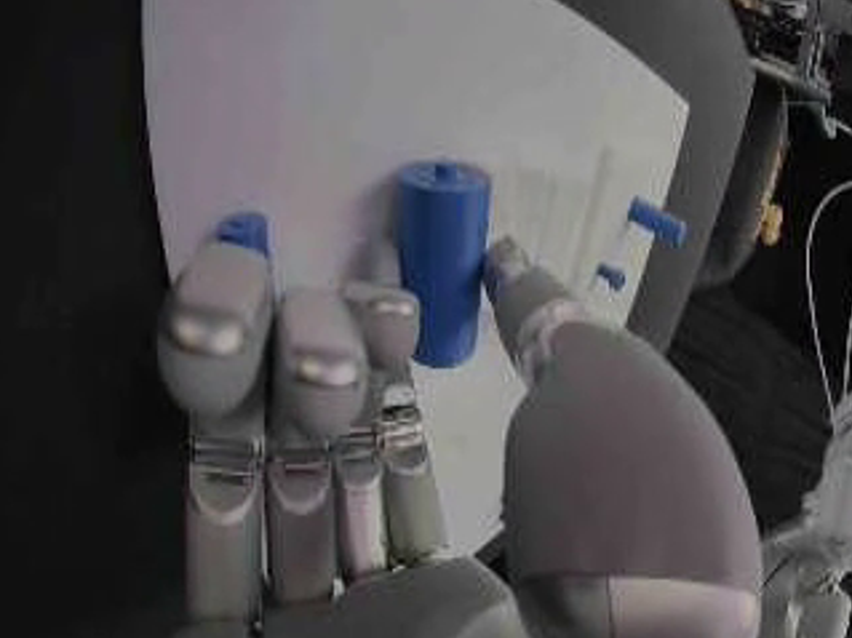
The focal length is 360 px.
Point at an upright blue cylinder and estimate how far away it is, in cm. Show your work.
Position in the image: (444, 246)
Opposite edges: (399, 264), (484, 264)
Size in the image = 484 − 399 = 85 px
Actual size ≈ 3.0 cm
Depth = focal length × actual size / size in the image = 360 × 3.0 / 85 = 12.7 cm
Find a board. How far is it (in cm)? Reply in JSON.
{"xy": [324, 33], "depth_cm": 8.4}
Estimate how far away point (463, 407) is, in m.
0.207
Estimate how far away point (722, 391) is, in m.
1.370
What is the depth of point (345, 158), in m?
0.106
